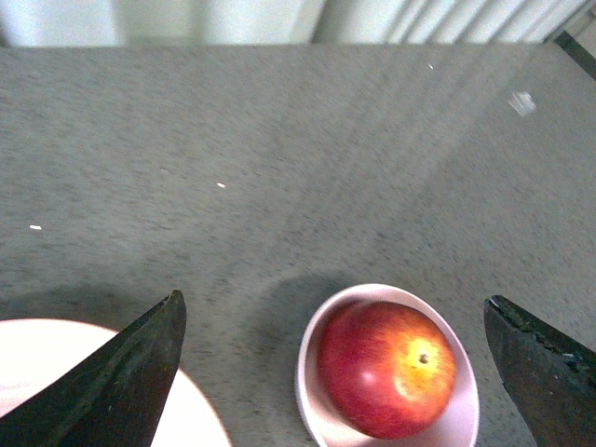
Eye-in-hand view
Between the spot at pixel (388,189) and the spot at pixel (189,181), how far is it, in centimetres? 18.9 centimetres
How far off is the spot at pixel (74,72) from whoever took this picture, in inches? 12.6 inches
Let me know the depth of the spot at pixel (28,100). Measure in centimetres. 29.2 centimetres
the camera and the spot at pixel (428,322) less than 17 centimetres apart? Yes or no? no
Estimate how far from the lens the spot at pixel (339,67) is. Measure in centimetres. 45.1 centimetres
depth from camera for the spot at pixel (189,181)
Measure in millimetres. 299 millimetres
